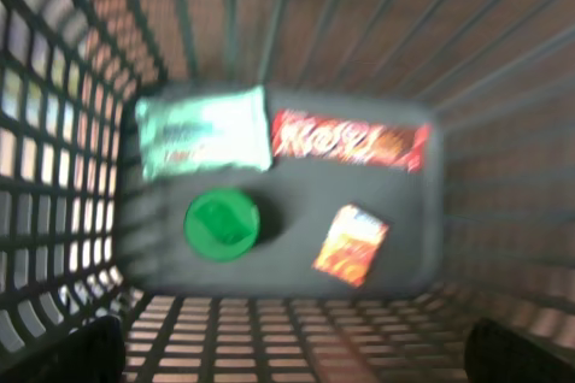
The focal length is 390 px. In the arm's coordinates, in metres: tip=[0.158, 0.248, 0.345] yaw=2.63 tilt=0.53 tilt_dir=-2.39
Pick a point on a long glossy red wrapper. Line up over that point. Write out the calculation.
Long glossy red wrapper: at (350, 140)
Spot straight below the gripper: (240, 251)
Gap right in the image ≈ 0.121 m
Gap up in the image ≈ 0.116 m
Image right, in the arm's axes = (cos(yaw), sin(yaw)) = (cos(2.63), sin(2.63)) = (-0.872, 0.490)
Image up, in the arm's axes = (-sin(yaw), cos(yaw)) = (-0.490, -0.872)
Move = gap right × image right + gap up × image up = 0.121 × (-0.872, 0.490) + 0.116 × (-0.490, -0.872) = (-0.162, -0.042) m
New position = tip + move = (0.158, 0.248) + (-0.162, -0.042) = (-0.004, 0.206) m
Length of the move = √((-0.162)² + (-0.042)²) = 0.167 m
Already lined up (within 0.02 m)? 0.167 ≥ 0.02, so no
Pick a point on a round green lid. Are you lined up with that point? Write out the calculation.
Round green lid: at (222, 224)
Spot straight below the gripper: (240, 251)
Gap right in the image ≈ -0.016 m
Gap up in the image ≈ 0.023 m
Image right, in the arm's axes = (cos(yaw), sin(yaw)) = (cos(2.63), sin(2.63)) = (-0.872, 0.490)
Image up, in the arm's axes = (-sin(yaw), cos(yaw)) = (-0.490, -0.872)
Move = gap right × image right + gap up × image up = -0.016 × (-0.872, 0.490) + 0.023 × (-0.490, -0.872) = (0.003, -0.028) m
New position = tip + move = (0.158, 0.248) + (0.003, -0.028) = (0.161, 0.220) m
Length of the move = √(0.003² + (-0.028)²) = 0.028 m
Lined up (within 0.02 m)? 0.028 ≥ 0.02, so no
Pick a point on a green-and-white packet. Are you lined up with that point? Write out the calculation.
Green-and-white packet: at (200, 130)
Spot straight below the gripper: (240, 251)
Gap right in the image ≈ -0.040 m
Gap up in the image ≈ 0.118 m
Image right, in the arm's axes = (cos(yaw), sin(yaw)) = (cos(2.63), sin(2.63)) = (-0.872, 0.490)
Image up, in the arm's axes = (-sin(yaw), cos(yaw)) = (-0.490, -0.872)
Move = gap right × image right + gap up × image up = -0.040 × (-0.872, 0.490) + 0.118 × (-0.490, -0.872) = (-0.023, -0.122) m
New position = tip + move = (0.158, 0.248) + (-0.023, -0.122) = (0.135, 0.126) m
Length of the move = √((-0.023)² + (-0.122)²) = 0.124 m
Lined up (within 0.02 m)? 0.124 ≥ 0.02, so no
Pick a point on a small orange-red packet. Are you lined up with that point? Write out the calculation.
Small orange-red packet: at (352, 243)
Spot straight below the gripper: (240, 251)
Gap right in the image ≈ 0.119 m
Gap up in the image ≈ 0.003 m
Image right, in the arm's axes = (cos(yaw), sin(yaw)) = (cos(2.63), sin(2.63)) = (-0.872, 0.490)
Image up, in the arm's axes = (-sin(yaw), cos(yaw)) = (-0.490, -0.872)
Move = gap right × image right + gap up × image up = 0.119 × (-0.872, 0.490) + 0.003 × (-0.490, -0.872) = (-0.105, 0.056) m
New position = tip + move = (0.158, 0.248) + (-0.105, 0.056) = (0.053, 0.304) m
Length of the move = √((-0.105)² + 0.056²) = 0.119 m
Lined up (within 0.02 m)? 0.119 ≥ 0.02, so no
